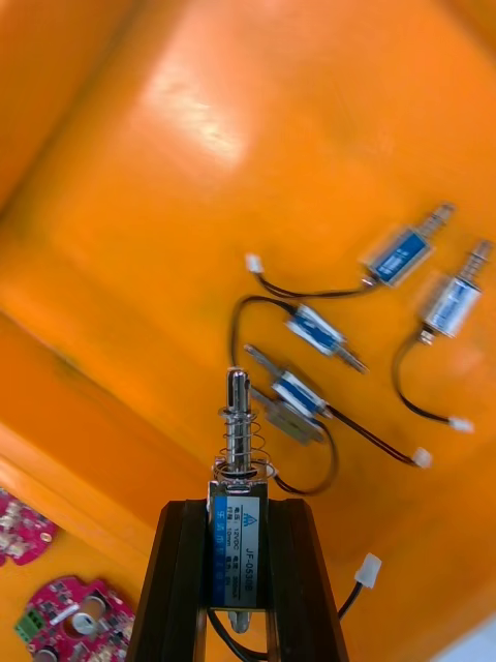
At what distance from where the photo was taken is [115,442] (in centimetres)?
22.5

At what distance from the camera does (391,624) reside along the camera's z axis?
221 mm

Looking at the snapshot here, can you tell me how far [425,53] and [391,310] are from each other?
127mm

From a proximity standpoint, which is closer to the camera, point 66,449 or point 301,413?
point 66,449

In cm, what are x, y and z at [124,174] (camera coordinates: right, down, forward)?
(-6.0, -7.8, 21.4)

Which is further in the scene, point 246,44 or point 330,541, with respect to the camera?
point 330,541

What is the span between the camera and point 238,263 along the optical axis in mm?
223

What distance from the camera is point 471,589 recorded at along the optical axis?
19.9cm

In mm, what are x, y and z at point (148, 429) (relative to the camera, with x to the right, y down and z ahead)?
(-55, 67, 250)

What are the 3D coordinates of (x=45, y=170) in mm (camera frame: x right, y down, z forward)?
(-103, -81, 216)

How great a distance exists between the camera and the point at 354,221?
8.45 inches

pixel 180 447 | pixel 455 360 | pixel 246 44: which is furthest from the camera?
pixel 180 447

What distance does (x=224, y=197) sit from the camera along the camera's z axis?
0.704ft

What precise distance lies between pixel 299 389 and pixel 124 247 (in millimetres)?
125

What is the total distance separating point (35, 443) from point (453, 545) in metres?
0.23

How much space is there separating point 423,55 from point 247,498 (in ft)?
0.70

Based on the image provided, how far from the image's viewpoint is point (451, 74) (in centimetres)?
19.4

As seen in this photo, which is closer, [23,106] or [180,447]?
[23,106]

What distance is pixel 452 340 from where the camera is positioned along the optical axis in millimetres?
228

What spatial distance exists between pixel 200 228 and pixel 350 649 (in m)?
0.25

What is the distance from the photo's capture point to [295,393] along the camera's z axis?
0.23 meters

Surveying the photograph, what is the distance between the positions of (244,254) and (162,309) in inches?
2.21

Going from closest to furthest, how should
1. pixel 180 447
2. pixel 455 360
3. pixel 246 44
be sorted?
pixel 246 44 → pixel 455 360 → pixel 180 447
